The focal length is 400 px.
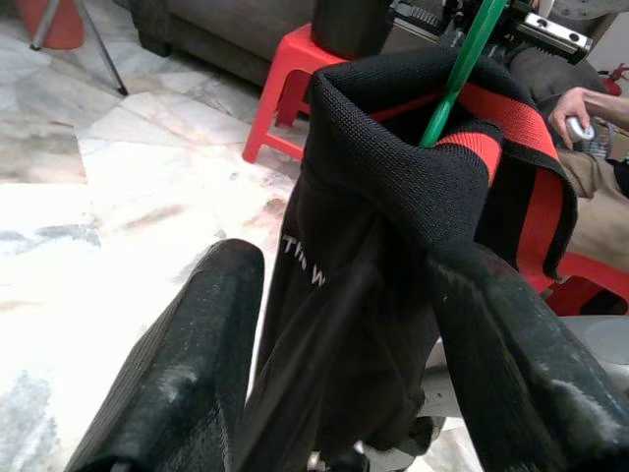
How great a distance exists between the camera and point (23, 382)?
2.445ft

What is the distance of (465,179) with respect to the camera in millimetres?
104

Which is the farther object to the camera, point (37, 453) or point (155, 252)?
point (155, 252)

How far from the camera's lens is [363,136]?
0.102 metres

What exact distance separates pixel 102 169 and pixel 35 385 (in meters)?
0.644

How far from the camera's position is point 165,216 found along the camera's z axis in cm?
110.9

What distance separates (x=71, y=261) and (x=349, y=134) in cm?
103.1

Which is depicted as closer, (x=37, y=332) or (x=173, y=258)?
(x=37, y=332)

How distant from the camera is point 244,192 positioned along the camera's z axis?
1.270 m

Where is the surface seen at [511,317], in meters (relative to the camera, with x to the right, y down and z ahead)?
(0.031, 0.013, 0.063)

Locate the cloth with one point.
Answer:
(393, 225)

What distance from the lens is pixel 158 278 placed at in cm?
97.2

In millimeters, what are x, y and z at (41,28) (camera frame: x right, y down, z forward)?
(-977, -724, 1385)

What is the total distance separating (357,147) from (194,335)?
6.5 centimetres

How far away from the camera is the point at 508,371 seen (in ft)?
0.199

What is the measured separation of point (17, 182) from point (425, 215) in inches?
50.06

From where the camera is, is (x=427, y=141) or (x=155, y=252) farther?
(x=155, y=252)

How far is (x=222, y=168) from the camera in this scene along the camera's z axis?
52.00 inches
